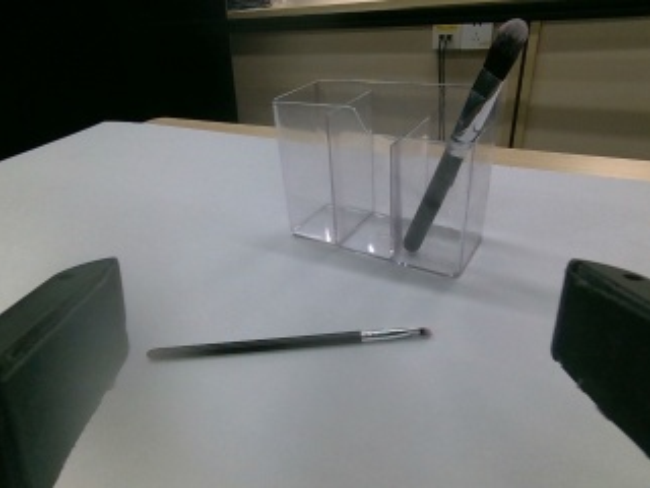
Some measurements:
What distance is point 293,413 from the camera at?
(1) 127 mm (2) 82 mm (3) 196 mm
(3)
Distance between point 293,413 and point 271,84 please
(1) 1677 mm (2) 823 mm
(1)
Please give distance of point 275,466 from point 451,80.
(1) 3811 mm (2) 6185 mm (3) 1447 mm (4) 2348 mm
(3)
